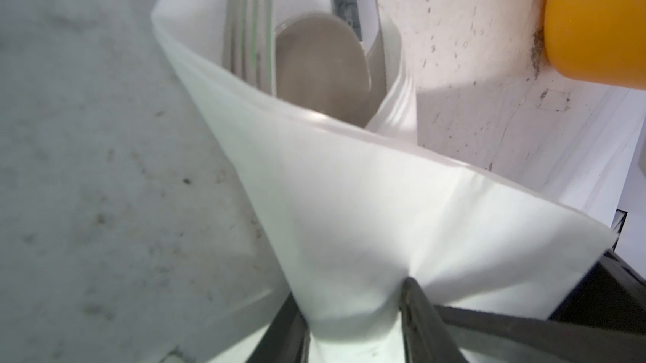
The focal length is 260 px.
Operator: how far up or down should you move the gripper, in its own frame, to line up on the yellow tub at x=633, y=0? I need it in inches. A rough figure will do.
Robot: Up 4 in.
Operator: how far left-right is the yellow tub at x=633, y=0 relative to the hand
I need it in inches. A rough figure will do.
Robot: Right 4 in.
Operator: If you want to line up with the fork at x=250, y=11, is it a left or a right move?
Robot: Left.
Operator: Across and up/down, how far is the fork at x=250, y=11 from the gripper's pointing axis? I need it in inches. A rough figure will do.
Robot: Left 1 in; up 3 in.
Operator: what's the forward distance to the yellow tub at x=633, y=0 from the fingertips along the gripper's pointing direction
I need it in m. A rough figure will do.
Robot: 0.05 m.
